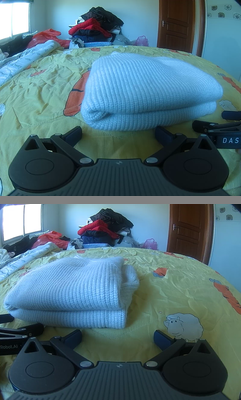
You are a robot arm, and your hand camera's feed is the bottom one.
[INFO] depth of the white sheep at (183,326): 0.152 meters
[INFO] greater camera distance (the point at (147,266), the point at (179,324)): the point at (147,266)
[INFO] depth at the point at (77,278): 0.138 meters
[INFO] dist the point at (179,324) to the white sheep at (183,326): 0.009 meters
[INFO] sensor-to-point at (51,254) distance: 0.612 meters
[INFO] the point at (174,310) depth: 0.181 meters
[INFO] depth to the point at (39,330): 0.133 meters
[INFO] distance the point at (113,298) to the point at (174,310): 0.124 meters
